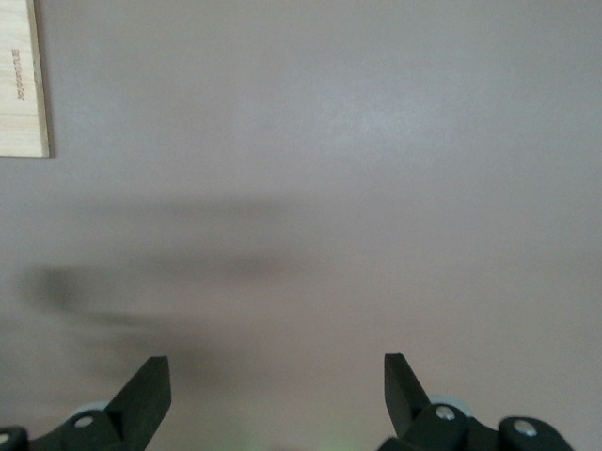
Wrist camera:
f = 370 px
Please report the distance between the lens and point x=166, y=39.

Approximately 536 mm.

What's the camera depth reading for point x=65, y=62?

The camera is 544 mm from point x=65, y=62.

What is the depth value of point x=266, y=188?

Roughly 576 mm from the viewpoint.

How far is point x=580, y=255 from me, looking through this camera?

586 mm or so.

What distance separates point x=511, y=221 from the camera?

Approximately 578 mm.

